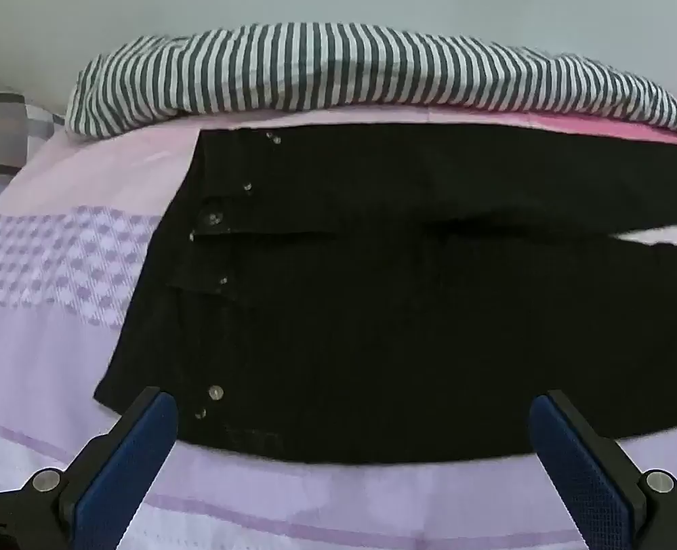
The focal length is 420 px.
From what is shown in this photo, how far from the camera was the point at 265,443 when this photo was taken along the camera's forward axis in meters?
0.250

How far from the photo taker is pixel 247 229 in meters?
0.379

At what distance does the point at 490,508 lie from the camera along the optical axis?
21.4 cm

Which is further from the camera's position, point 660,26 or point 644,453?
point 660,26

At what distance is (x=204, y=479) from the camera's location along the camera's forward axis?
0.236m

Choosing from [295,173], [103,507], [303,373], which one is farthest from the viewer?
[295,173]

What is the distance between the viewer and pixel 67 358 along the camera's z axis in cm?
29.4

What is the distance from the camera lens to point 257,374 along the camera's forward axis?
281 millimetres

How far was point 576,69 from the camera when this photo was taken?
1.557 ft

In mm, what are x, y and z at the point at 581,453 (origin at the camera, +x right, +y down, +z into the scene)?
(54, 41, 77)

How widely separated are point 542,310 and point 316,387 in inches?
7.86

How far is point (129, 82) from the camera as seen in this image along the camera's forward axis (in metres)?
0.473

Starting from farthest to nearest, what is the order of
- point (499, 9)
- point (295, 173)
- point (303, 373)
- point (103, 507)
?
point (499, 9) > point (295, 173) > point (303, 373) > point (103, 507)

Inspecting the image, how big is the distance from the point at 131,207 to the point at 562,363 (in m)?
0.475

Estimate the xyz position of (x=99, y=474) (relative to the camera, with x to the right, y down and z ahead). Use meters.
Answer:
(-0.050, 0.042, 0.070)

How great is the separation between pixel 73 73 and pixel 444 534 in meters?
0.891

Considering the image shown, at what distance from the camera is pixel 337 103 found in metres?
0.508

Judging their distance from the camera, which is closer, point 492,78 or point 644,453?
point 644,453

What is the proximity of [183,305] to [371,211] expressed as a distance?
7.42 inches

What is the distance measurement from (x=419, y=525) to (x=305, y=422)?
9.9 cm

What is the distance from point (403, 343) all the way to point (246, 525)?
16.9 centimetres

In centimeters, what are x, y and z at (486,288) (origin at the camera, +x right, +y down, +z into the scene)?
(12.4, 1.2, 33.6)

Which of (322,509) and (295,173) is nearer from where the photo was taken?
(322,509)
